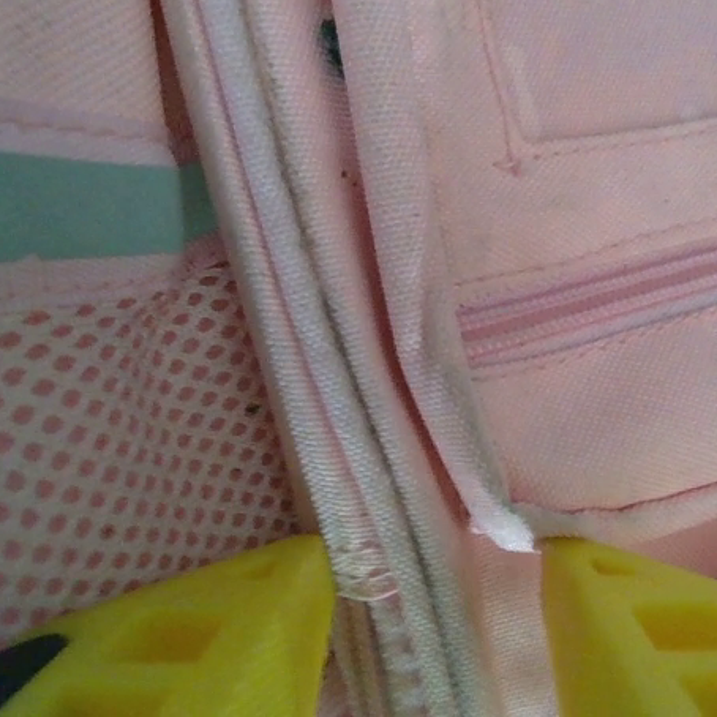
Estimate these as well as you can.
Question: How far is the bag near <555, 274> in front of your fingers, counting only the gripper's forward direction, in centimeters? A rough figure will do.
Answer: Only counting the approach direction, the bag near <555, 274> is forward of the fingertip plane by 2 cm.

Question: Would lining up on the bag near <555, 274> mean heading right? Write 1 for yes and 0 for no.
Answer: 1

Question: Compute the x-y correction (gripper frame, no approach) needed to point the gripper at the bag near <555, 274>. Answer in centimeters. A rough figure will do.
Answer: The sideways and vertical offset from the gripper's axis to the bag near <555, 274> is 2 cm to the right and 4 cm up.

